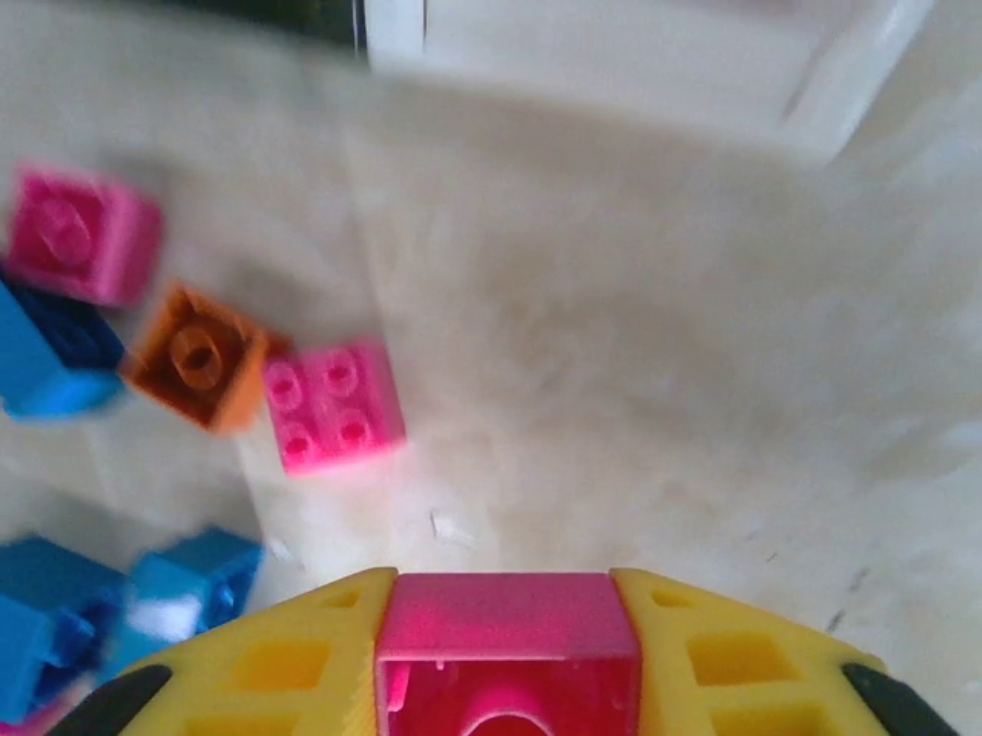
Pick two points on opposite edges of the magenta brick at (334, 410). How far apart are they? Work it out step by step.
Actual size ≈ 3.0 cm
Edge pixels: (321, 350), (346, 459)
Apparent size = √((346 - 321)² + (459 - 350)²) = 112 px
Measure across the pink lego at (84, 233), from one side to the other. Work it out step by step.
Actual size ≈ 3.4 cm
Edge pixels: (73, 296), (94, 177)
Apparent size = √((94 - 73)² + (296 - 177)²) = 121 px
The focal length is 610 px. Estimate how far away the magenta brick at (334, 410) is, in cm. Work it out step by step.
Depth = focal length × actual size / apparent size = 610 × 3.0 / 112 = 16.3 cm
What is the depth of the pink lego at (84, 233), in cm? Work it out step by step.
Depth = focal length × actual size / apparent size = 610 × 3.4 / 121 = 17.1 cm
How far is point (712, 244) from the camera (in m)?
0.17
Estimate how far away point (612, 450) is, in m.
0.18
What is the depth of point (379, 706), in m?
0.07
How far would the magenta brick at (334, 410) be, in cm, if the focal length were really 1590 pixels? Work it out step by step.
Depth = focal length × actual size / apparent size = 1590 × 3.0 / 112 = 42.6 cm
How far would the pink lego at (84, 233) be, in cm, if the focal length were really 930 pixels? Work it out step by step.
Depth = focal length × actual size / apparent size = 930 × 3.4 / 121 = 26.1 cm
